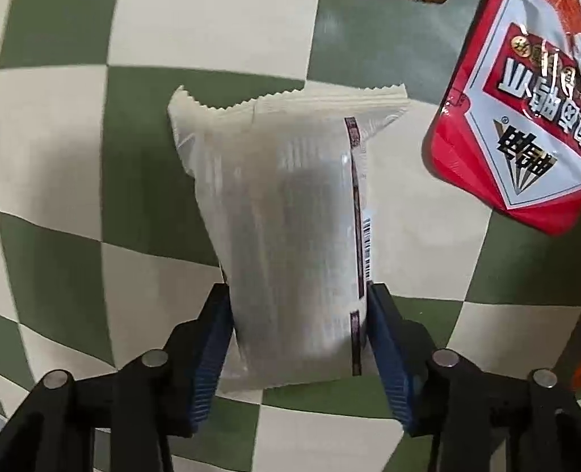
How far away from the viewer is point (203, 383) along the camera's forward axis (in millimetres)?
75

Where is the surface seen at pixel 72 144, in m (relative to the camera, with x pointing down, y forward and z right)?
(-0.037, 0.125, -0.095)

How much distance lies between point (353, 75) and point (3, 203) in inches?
7.23

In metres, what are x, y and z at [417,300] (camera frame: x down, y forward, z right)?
(0.028, 0.139, 0.053)

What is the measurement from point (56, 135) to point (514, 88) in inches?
7.57

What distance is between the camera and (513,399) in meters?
0.062

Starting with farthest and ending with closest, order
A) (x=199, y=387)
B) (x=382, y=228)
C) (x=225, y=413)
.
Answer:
(x=225, y=413) > (x=382, y=228) > (x=199, y=387)

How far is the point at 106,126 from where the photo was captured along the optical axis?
4.82 inches

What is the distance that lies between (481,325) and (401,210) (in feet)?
0.240

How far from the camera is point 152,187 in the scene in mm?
130

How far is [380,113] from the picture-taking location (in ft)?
0.355

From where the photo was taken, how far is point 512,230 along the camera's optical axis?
12.7 cm

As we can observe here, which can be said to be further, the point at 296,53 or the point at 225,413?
the point at 225,413

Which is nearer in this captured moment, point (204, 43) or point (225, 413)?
point (204, 43)

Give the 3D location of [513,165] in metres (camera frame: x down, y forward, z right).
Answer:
(-0.025, 0.113, 0.087)

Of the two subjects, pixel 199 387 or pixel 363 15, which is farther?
pixel 363 15

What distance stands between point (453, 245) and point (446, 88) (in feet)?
0.204

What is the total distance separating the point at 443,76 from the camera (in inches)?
4.26

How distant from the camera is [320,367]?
112 mm

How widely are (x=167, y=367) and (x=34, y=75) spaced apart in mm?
144

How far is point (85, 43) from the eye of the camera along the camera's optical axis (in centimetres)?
11.1

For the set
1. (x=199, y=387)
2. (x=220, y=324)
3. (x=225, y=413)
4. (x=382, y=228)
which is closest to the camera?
(x=199, y=387)

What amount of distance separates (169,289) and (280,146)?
0.085 metres
